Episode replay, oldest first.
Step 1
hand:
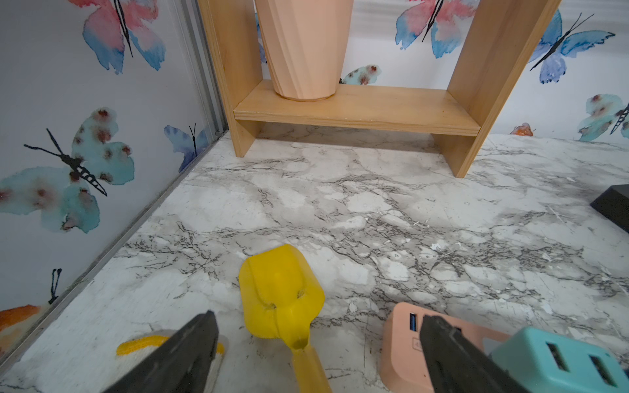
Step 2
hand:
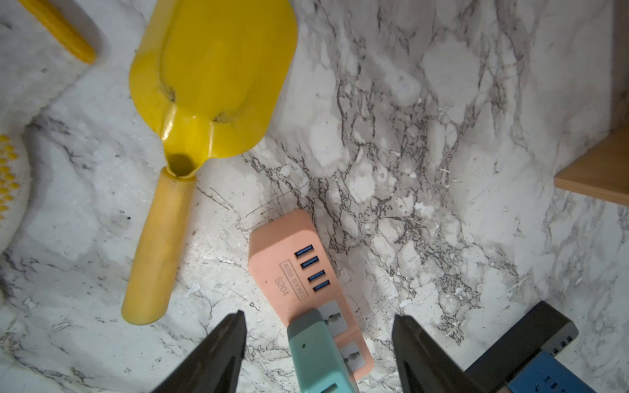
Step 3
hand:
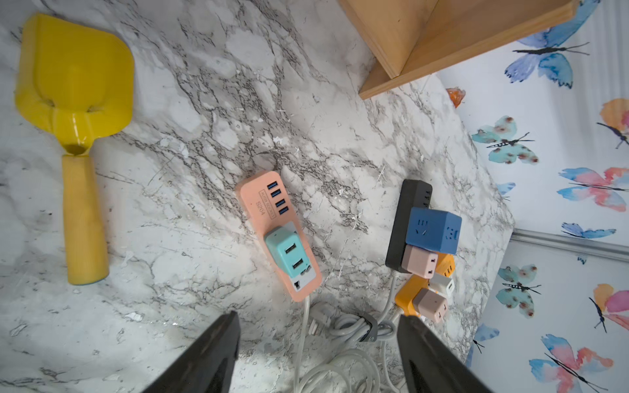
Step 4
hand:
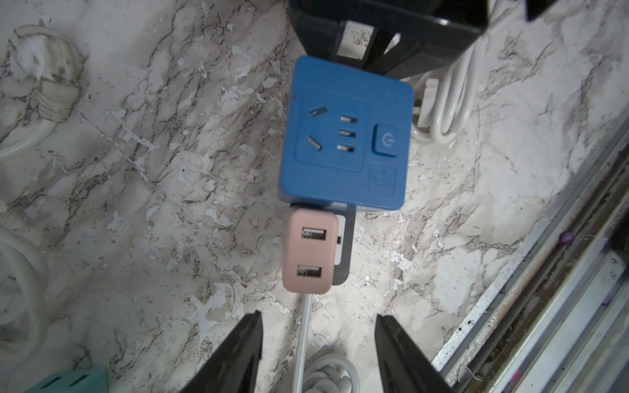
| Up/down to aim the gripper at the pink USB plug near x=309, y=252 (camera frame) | up |
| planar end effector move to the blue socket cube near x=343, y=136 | right: 11 mm; up: 68 mm |
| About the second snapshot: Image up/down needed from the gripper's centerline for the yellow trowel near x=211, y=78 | up |
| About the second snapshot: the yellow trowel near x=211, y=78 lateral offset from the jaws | left: 51 mm |
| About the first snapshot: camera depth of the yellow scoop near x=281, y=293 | 178 mm |
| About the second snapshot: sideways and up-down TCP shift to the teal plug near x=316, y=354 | left: 1 mm; down: 51 mm |
